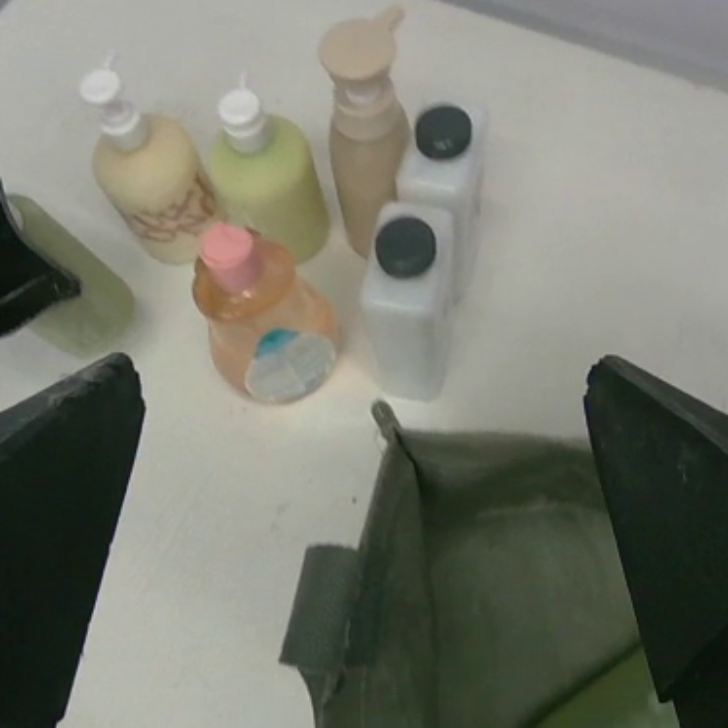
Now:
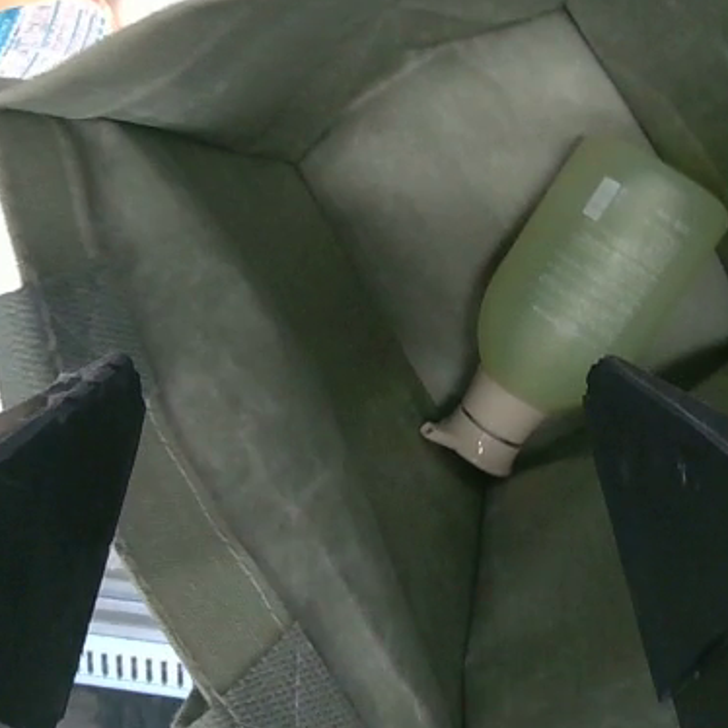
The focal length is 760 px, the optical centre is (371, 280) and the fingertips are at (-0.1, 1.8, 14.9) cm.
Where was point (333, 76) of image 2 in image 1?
[497, 490]
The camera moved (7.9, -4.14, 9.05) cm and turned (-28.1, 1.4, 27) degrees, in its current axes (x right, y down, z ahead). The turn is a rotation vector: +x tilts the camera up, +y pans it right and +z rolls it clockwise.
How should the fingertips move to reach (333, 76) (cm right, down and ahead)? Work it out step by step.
Match in image 1: (497, 490)
Lens distortion: small
Without the rotation = (497, 490) rotated by (28.1, -1.4, -27) degrees = (473, 46)
Parallax in x = 473 - 333 = 140 px
Pixels from centre = 473 - 371 = 102 px
Depth = (focal length * move right - pixels from centre * move ahead) / parallax = (760 * 7.9 - 102 * 9.05) / 140 = (6004 - 923.1) / 140 = 5080.9 / 140 = 36.3 cm
Right of the camera = (x - centre x) * depth / focal length = (333 - 371) * 36.3 / 760 = -1.8 cm
Down from the camera = (y - centre y) * depth / focal length = (76 - 280) * 36.3 / 760 = -9.7 cm
Offset = (right, down, depth) - fingertips = (-1.8, -9.7, 36.3) - (-0.1, 1.8, 14.9) = (-1.7, -11.5, 21.4) cm
Would closing now pinch that exact spot? no
